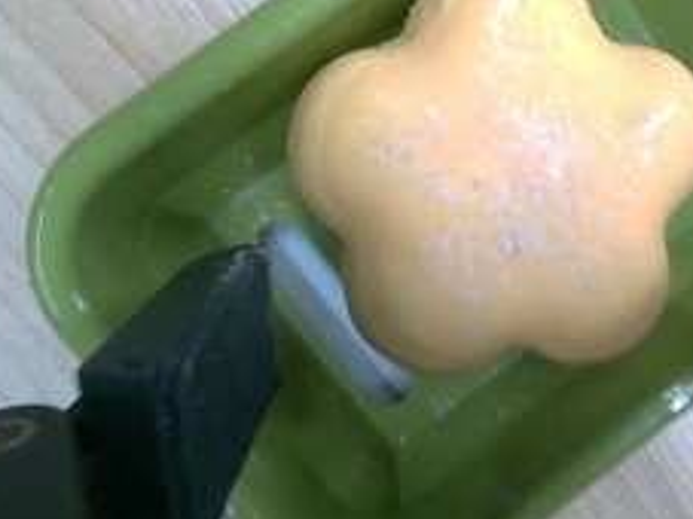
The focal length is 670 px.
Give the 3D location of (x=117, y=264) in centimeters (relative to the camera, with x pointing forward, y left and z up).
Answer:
(11.0, 3.5, -0.1)

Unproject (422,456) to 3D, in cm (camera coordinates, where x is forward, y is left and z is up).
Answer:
(12.7, -1.5, -3.8)

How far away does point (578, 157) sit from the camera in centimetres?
7.2

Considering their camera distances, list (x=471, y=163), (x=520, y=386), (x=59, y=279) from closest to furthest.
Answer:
(x=471, y=163) < (x=59, y=279) < (x=520, y=386)

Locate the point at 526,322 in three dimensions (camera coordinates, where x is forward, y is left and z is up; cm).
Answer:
(7.4, -2.1, -0.7)

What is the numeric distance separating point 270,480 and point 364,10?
0.076 metres

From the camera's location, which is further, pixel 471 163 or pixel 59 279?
pixel 59 279

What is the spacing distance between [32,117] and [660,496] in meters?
0.151

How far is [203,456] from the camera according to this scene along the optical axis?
7.3cm

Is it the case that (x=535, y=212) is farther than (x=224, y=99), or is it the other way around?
(x=224, y=99)

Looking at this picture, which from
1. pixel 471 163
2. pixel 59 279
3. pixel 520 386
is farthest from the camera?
pixel 520 386

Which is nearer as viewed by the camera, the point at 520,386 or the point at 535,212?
the point at 535,212

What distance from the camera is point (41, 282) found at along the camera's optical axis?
0.100 m

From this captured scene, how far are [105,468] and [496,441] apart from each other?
7.0 centimetres

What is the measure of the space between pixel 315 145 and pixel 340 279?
56 millimetres

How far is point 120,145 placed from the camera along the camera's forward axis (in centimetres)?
9.8

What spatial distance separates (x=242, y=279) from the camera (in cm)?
8.7

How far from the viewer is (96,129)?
0.099 metres

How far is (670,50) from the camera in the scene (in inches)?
4.41

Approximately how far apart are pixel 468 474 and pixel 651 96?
72 millimetres

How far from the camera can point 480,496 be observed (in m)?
0.108

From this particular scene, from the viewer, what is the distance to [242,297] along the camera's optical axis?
0.086 meters

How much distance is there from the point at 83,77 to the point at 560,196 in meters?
0.098
